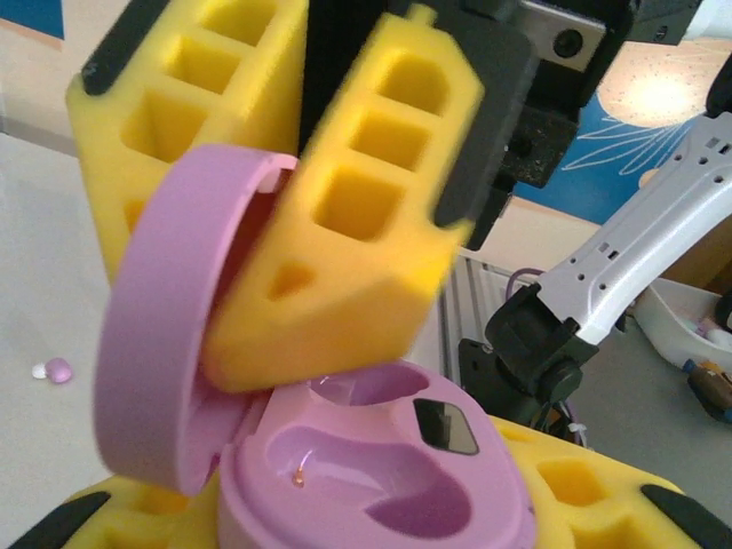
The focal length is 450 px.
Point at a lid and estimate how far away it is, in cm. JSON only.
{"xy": [160, 343], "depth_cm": 4.8}
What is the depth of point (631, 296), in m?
0.365
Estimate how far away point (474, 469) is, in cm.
5.9
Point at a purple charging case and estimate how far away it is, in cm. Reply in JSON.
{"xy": [378, 475], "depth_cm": 6.1}
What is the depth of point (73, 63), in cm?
62.9
